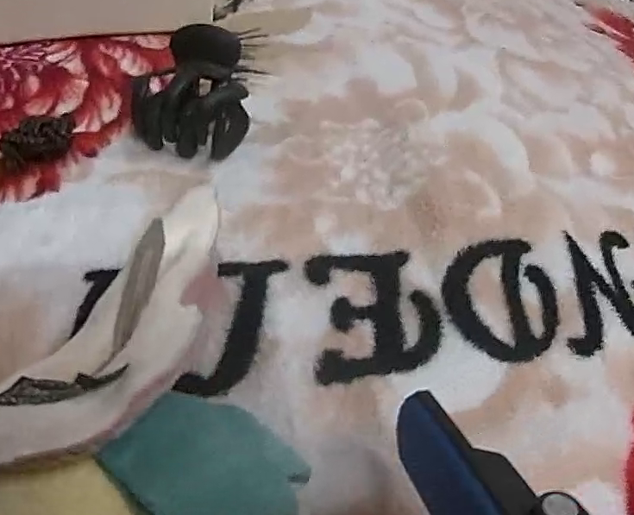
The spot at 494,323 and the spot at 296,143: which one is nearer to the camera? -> the spot at 494,323
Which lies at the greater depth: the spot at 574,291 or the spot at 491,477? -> the spot at 574,291
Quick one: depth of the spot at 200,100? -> 0.192m
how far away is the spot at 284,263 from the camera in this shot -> 0.173m
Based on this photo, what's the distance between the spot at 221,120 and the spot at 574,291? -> 0.148m
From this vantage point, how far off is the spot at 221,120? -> 0.196m
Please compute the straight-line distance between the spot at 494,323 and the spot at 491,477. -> 0.087m
